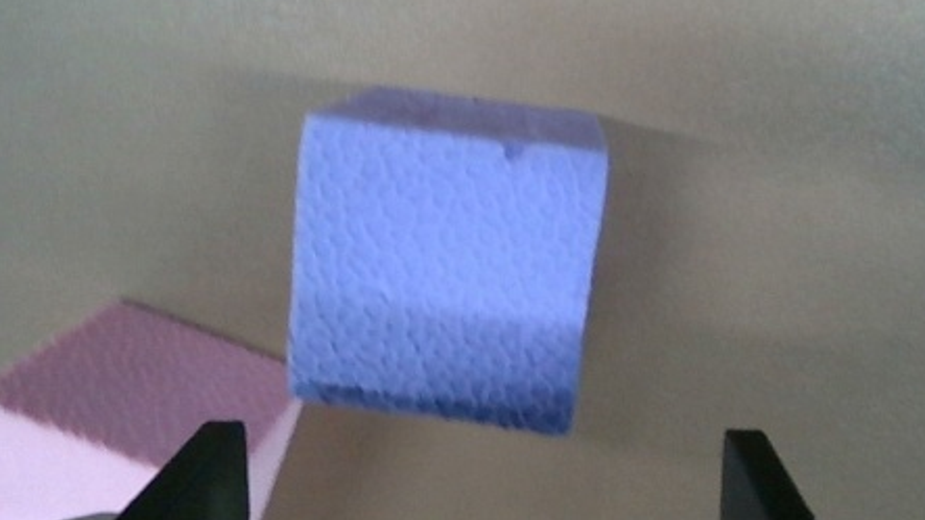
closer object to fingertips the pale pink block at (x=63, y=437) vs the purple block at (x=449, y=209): purple block
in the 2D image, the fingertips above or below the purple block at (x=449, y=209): below
